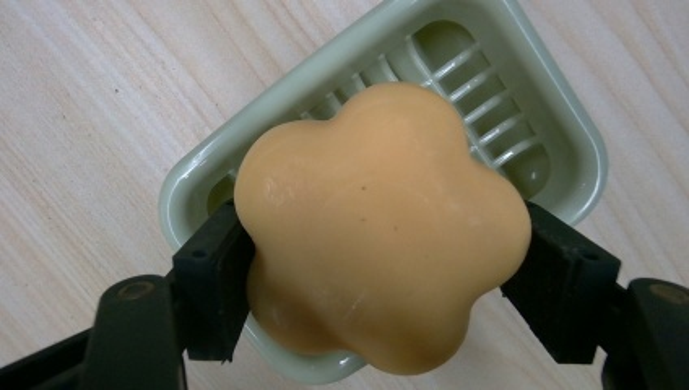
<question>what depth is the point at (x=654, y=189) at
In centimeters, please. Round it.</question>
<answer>14 cm.</answer>
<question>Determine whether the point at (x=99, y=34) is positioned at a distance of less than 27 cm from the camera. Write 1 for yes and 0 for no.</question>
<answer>1</answer>
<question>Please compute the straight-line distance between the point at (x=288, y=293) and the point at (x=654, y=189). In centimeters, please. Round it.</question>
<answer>15 cm.</answer>
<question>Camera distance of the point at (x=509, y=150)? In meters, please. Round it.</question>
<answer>0.12 m.</answer>
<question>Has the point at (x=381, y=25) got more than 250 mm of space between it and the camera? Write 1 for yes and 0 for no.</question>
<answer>0</answer>
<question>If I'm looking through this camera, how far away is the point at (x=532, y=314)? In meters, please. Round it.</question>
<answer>0.08 m.</answer>
